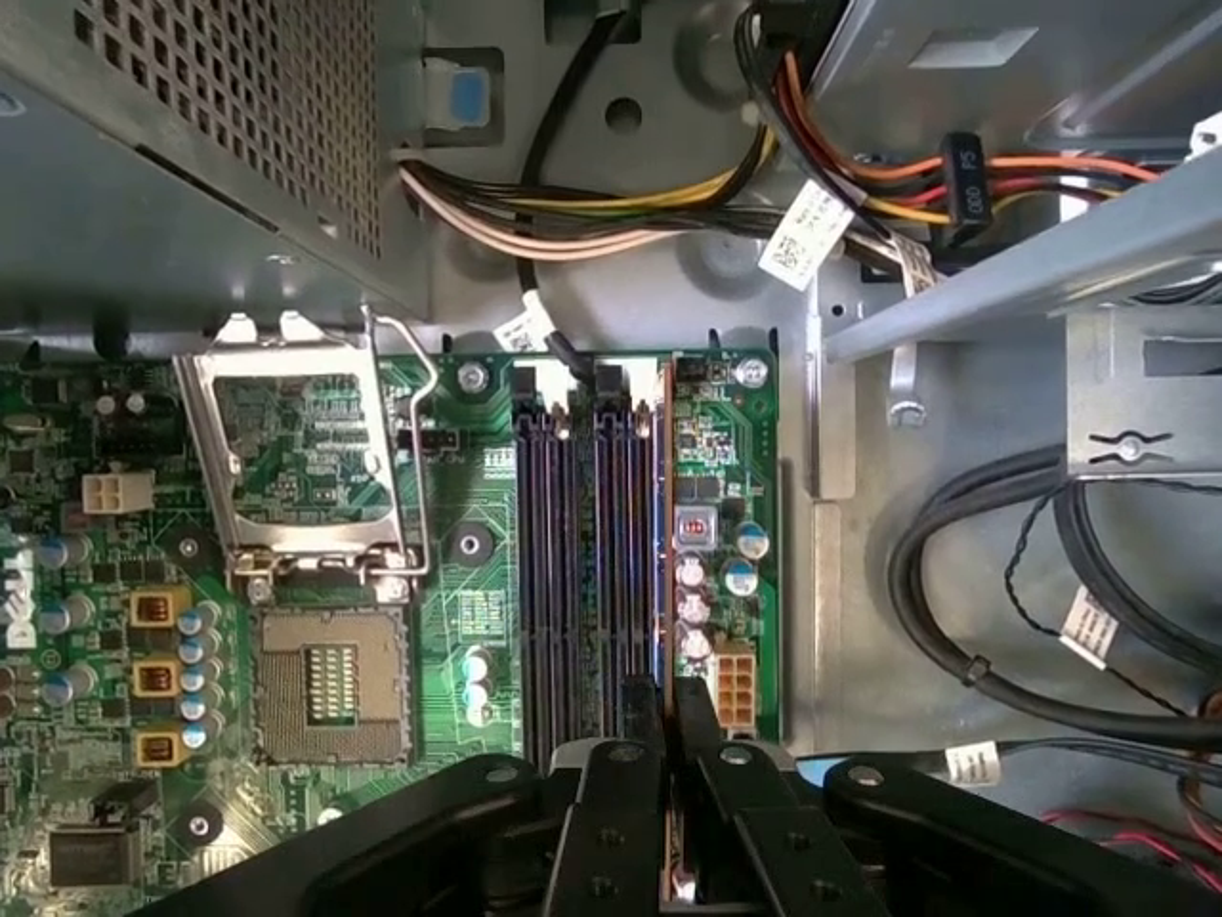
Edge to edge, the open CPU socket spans 1.5 in.
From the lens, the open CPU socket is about 7.9 in away.
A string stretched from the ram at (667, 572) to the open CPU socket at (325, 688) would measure 3.8 in.
